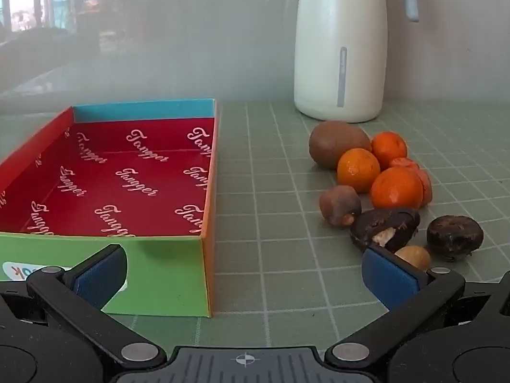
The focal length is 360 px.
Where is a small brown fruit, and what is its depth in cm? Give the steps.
Position in the image: (340, 203)
Edges: (322, 214), (360, 198)
Apparent size = sqrt((360 - 322)**2 + (214 - 198)**2) = 41 px
True size ~ 3.0 cm
Distance from the camera = focal length * true size / apparent size = 360 * 3.0 / 41 = 26.3 cm
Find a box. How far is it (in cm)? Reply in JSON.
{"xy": [119, 173], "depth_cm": 33.7}
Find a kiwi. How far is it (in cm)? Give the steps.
Position in the image: (332, 138)
Edges: (310, 155), (360, 128)
Apparent size = sqrt((360 - 310)**2 + (155 - 128)**2) = 57 px
True size ~ 5.5 cm
Distance from the camera = focal length * true size / apparent size = 360 * 5.5 / 57 = 34.7 cm
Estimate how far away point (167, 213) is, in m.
0.278
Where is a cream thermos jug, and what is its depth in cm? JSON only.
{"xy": [340, 51], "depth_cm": 41.9}
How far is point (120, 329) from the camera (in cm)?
6.6
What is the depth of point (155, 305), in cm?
17.7
